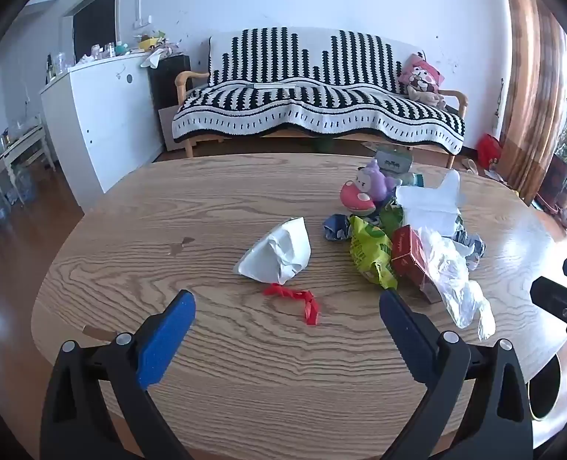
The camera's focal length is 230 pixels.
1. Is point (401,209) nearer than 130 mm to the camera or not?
no
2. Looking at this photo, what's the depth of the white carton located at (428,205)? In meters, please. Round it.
Roughly 0.24 m from the viewpoint.
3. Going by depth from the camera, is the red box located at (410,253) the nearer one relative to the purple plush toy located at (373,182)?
yes
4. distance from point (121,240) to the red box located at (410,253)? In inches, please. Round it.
Roughly 16 in.
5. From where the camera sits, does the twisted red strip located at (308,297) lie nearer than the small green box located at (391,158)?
yes
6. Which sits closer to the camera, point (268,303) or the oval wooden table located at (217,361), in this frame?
Closer: the oval wooden table located at (217,361)
